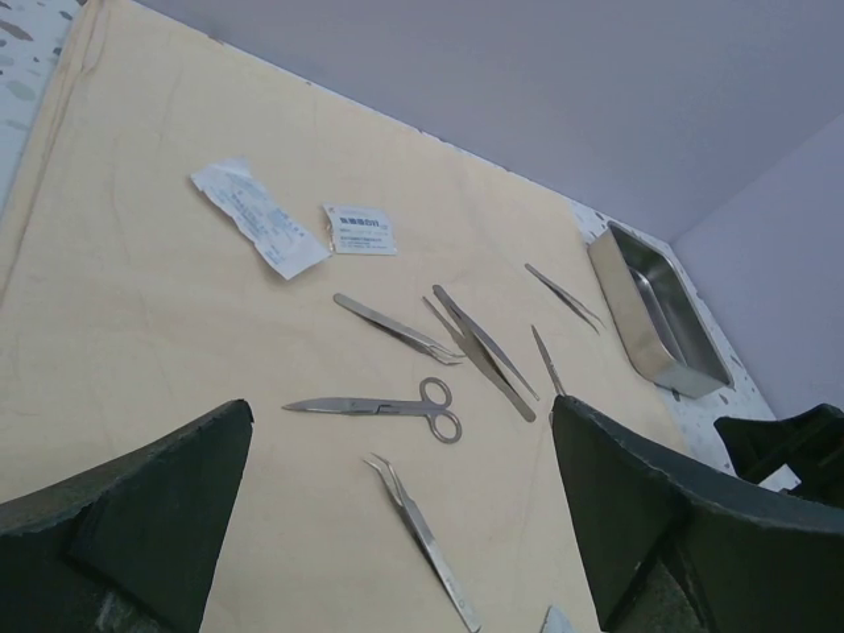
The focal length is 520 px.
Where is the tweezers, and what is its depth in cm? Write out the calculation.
Position in the image: (423, 343)
Opposite edges: (333, 297), (459, 363)
Size in pixels = √((459 - 333)² + (363 - 297)²) = 142 px
Actual size ≈ 11.6 cm
Depth = focal length · actual size / size in pixels = 520 · 11.6 / 142 = 42.5 cm
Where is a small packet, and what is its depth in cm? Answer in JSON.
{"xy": [361, 231], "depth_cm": 43.9}
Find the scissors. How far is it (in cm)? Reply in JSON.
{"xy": [426, 408], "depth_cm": 37.3}
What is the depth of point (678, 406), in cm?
61.1
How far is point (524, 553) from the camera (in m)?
0.347
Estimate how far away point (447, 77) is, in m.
0.592
